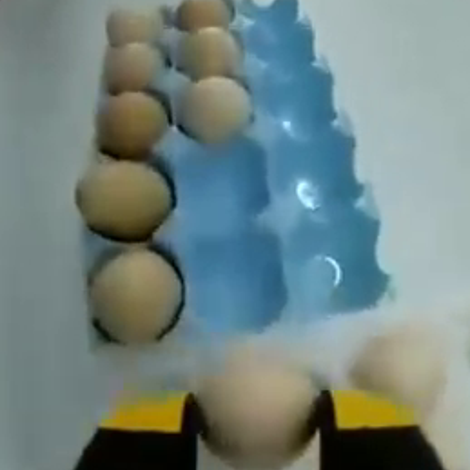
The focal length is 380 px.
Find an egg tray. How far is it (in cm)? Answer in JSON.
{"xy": [267, 236], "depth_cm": 17.6}
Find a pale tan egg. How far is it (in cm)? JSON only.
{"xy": [256, 405], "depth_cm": 10.1}
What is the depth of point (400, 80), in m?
0.255
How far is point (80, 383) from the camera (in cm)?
17.3
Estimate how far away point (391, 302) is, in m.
0.163
